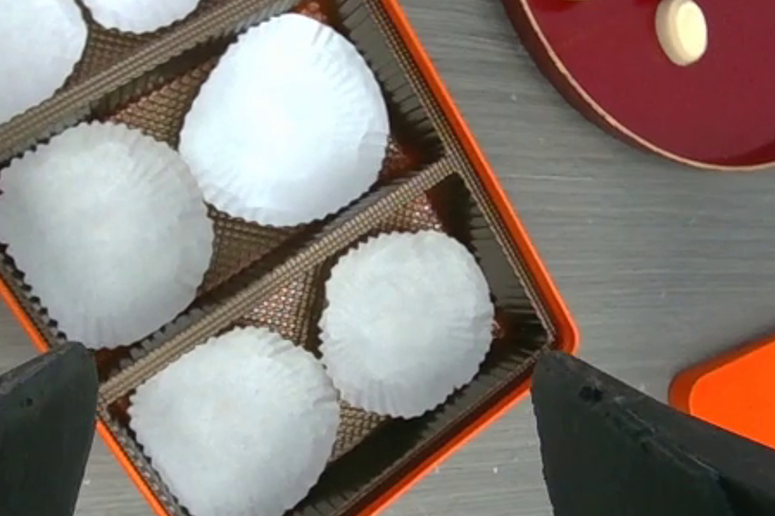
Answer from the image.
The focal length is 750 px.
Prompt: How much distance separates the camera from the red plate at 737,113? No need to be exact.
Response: 45 centimeters

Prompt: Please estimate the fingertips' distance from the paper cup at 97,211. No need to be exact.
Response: 21 centimeters

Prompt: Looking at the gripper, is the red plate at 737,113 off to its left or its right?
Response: right

